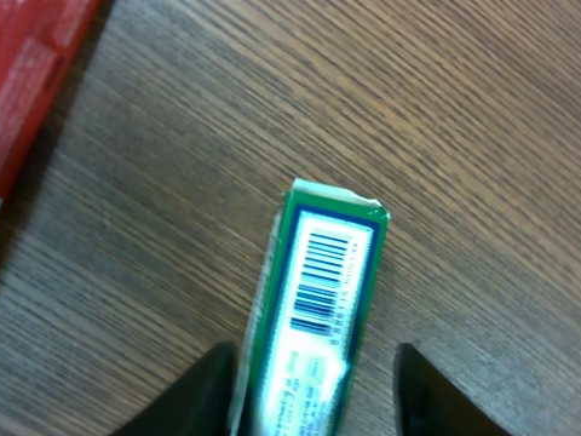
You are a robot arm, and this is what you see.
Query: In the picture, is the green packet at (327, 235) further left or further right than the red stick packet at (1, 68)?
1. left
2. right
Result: 2
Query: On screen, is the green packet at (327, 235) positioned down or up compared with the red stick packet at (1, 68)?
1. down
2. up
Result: 1
